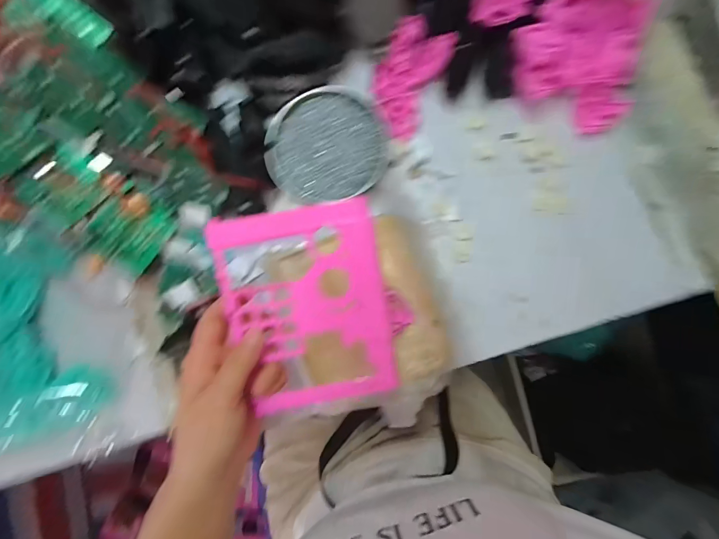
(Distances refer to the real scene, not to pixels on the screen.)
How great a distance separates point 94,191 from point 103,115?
79 millimetres

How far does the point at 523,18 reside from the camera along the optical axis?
36.4 centimetres

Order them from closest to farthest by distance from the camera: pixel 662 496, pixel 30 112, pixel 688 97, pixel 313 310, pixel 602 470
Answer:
pixel 313 310, pixel 30 112, pixel 688 97, pixel 662 496, pixel 602 470

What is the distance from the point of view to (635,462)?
76.9 cm

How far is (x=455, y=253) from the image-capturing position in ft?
1.248

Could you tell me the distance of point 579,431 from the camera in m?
0.861

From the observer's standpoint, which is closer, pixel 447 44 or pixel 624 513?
pixel 447 44

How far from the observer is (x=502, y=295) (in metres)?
0.371

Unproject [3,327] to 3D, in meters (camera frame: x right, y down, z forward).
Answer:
(-0.397, 0.065, 0.365)

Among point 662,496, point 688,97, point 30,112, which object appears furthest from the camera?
point 662,496

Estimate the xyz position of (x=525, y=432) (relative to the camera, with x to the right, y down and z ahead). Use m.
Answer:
(0.403, 0.395, 0.793)

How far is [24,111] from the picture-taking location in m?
0.326

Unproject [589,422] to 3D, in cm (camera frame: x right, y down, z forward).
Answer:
(59.6, 39.5, 84.5)

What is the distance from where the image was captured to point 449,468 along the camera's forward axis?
354 millimetres

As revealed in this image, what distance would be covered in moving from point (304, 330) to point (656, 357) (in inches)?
34.32

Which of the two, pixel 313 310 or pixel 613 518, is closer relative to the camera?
pixel 313 310

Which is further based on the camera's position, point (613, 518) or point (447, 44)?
point (613, 518)

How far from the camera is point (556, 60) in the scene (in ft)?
1.168

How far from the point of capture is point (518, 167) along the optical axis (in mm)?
381

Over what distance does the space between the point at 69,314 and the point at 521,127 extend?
0.576 m

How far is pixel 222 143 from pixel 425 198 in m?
0.246

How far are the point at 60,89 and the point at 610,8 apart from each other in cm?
58.1

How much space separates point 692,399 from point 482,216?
0.726m
